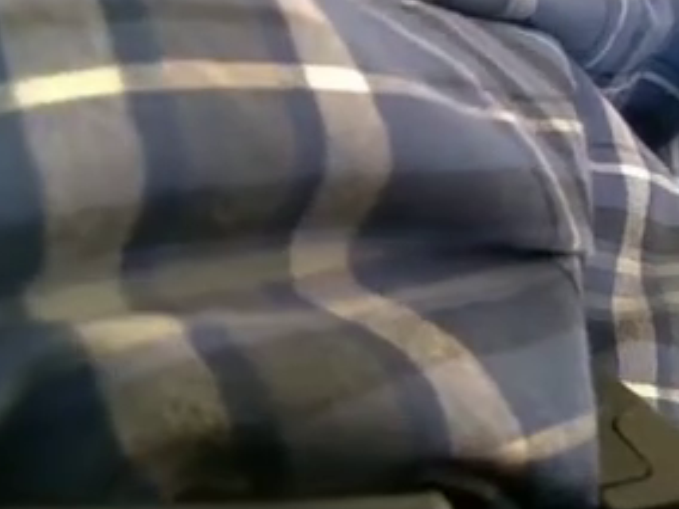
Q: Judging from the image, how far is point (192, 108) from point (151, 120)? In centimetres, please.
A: approx. 0.3 cm
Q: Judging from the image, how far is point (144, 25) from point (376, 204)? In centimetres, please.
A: approx. 2.5 cm
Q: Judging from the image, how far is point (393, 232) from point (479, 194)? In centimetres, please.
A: approx. 0.9 cm
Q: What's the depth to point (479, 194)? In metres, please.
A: approx. 0.072 m
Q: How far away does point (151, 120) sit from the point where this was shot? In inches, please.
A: approx. 2.5 in
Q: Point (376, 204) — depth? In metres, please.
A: approx. 0.069 m
